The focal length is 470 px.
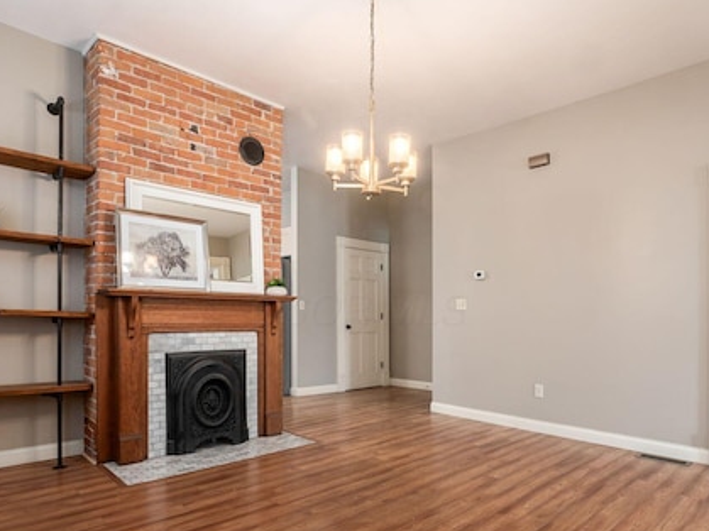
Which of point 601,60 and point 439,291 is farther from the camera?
point 439,291

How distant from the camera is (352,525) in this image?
89.5 inches

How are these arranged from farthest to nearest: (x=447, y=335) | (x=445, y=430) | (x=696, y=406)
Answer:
(x=447, y=335) → (x=445, y=430) → (x=696, y=406)

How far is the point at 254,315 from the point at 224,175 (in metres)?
1.22

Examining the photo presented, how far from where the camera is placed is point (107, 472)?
305cm

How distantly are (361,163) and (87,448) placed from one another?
2847 mm

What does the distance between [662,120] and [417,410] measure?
351 cm

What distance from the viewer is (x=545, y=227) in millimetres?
4365

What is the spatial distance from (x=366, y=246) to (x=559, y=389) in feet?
11.9

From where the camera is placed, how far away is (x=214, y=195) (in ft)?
13.1

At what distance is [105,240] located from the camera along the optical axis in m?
3.41

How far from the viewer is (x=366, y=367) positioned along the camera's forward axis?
6.78 m

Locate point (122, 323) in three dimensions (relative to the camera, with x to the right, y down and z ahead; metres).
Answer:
(-1.62, 0.42, 3.28)

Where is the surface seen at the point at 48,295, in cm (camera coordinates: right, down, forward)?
(-220, 23, 340)

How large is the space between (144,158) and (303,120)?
173 cm

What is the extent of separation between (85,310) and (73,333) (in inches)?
8.2

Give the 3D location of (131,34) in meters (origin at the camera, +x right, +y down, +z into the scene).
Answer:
(-1.56, -1.59, 3.48)

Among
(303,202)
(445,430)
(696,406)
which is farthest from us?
(303,202)

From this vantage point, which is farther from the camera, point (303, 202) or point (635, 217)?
point (303, 202)

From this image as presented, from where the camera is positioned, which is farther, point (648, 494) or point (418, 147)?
point (418, 147)

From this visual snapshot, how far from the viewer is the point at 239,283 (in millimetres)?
4032

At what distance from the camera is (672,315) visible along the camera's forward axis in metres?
3.57

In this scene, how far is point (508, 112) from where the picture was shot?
14.8ft
